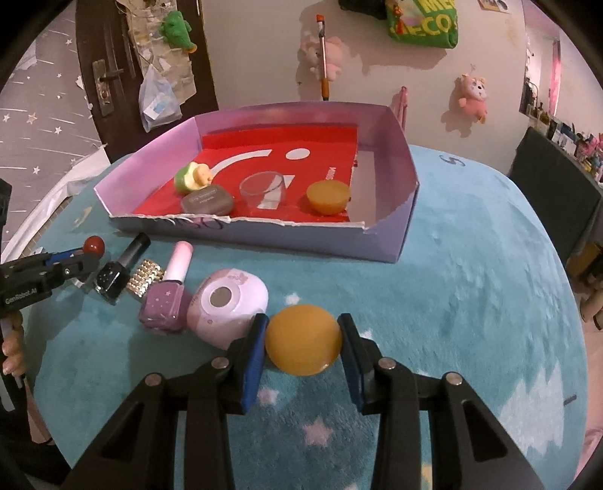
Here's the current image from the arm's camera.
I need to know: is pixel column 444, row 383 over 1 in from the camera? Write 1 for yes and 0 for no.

1

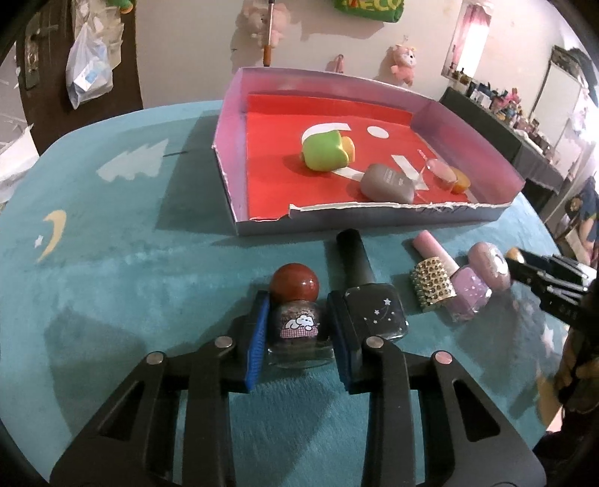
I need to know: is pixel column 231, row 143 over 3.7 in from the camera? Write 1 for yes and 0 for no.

1

